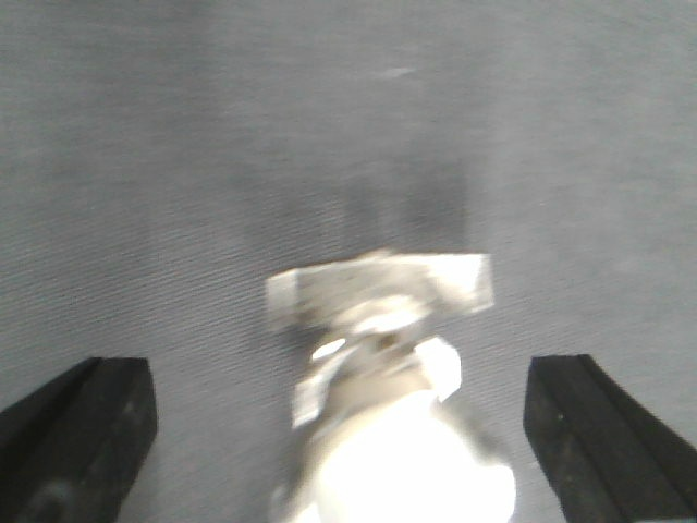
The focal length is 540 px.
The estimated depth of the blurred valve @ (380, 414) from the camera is 11 cm.
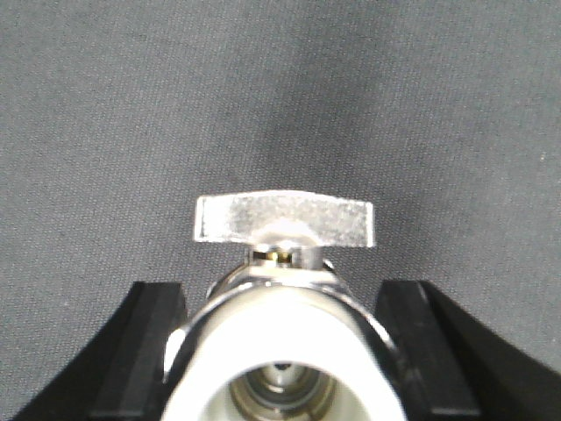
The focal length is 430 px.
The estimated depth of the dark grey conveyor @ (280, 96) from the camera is 25 cm.
